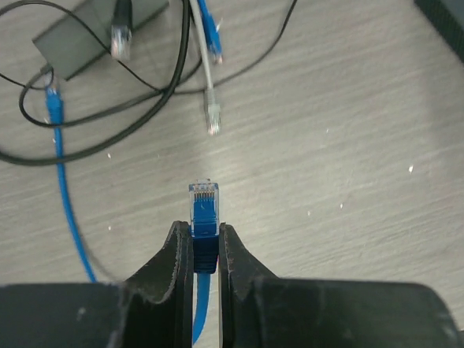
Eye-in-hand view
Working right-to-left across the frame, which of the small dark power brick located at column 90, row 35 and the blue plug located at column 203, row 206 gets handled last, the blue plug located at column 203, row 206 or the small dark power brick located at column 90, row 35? the small dark power brick
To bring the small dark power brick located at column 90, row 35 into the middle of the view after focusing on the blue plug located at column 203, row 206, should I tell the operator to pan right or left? left
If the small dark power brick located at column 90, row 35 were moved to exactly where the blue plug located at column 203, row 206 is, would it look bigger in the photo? yes
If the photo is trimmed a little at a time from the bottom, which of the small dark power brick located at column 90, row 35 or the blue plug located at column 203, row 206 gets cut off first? the blue plug
